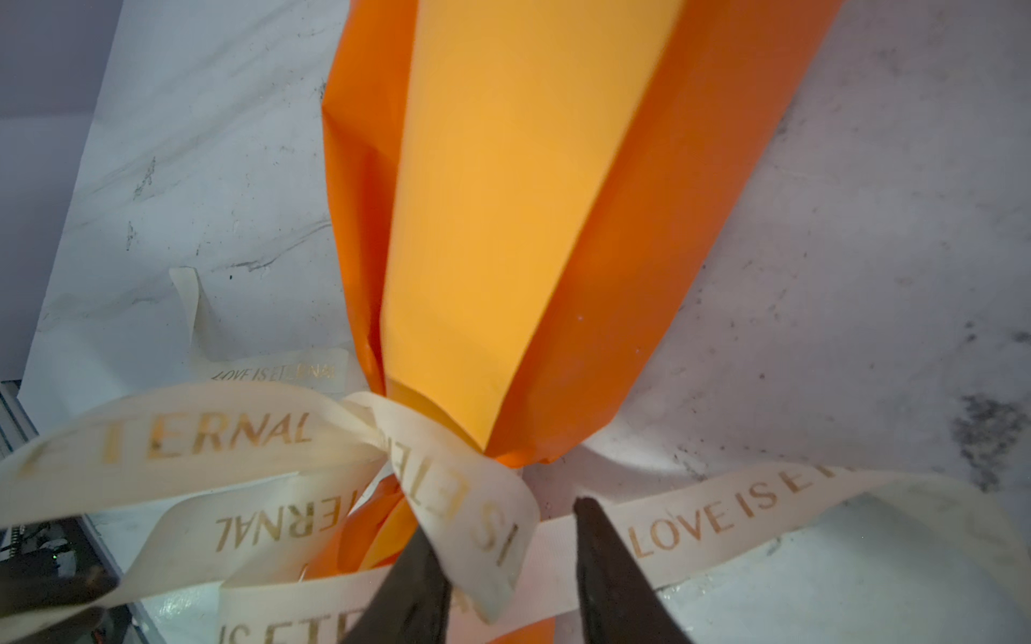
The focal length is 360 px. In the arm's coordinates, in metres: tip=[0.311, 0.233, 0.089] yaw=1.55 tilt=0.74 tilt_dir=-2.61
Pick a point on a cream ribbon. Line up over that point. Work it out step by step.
Cream ribbon: at (457, 479)
Where the gripper would land: (504, 519)
Offset right in the picture ≈ -0.002 m
Offset up in the picture ≈ 0.013 m
Picture right, in the arm's axes = (cos(yaw), sin(yaw)) = (cos(1.55), sin(1.55)) = (0.021, 1.000)
Picture up, in the arm's axes = (-sin(yaw), cos(yaw)) = (-1.000, 0.021)
Move = offset right * picture right + offset up * picture up = -0.002 * (0.021, 1.000) + 0.013 * (-1.000, 0.021) = (-0.013, -0.002) m
New position = tip + move = (0.311, 0.233) + (-0.013, -0.002) = (0.298, 0.231) m
Distance to move = sqrt((-0.013)^2 + (-0.002)^2) = 0.013 m
Lined up to begin with (within 0.02 m)? 0.013 < 0.02, so yes
